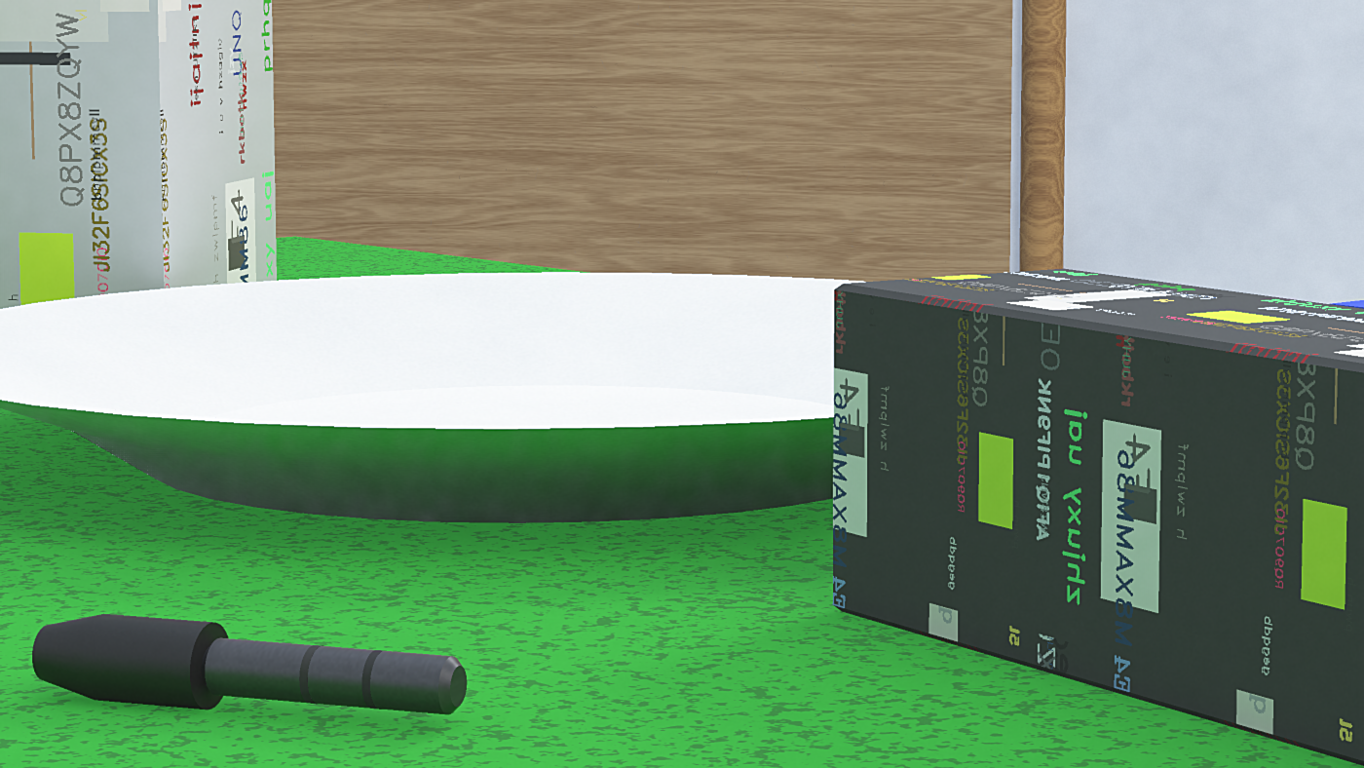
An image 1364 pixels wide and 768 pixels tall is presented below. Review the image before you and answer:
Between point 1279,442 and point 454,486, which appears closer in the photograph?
point 1279,442

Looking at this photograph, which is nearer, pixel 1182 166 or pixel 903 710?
pixel 903 710

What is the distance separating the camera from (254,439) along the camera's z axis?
478 millimetres

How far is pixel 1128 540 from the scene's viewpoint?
387 millimetres

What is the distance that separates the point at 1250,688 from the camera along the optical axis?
1.219 feet

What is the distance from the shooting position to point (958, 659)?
411 millimetres

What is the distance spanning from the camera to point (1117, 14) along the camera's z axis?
7.124ft

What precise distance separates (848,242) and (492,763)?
12.375 feet

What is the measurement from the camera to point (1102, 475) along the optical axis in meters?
0.391

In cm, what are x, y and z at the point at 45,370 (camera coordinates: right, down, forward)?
(-10.6, -0.2, 57.6)

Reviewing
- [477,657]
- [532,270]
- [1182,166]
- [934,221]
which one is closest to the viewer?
[477,657]

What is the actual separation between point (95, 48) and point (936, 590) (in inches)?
10.78

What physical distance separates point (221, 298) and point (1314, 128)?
5.230ft

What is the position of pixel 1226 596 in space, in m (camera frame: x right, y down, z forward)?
(0.059, 0.023, 0.374)

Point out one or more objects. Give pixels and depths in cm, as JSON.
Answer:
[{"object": "plug", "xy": [234, 668], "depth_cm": 38.0}]

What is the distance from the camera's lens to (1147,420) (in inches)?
15.08

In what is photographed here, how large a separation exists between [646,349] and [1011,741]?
0.893 ft

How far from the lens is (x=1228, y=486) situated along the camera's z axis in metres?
0.372
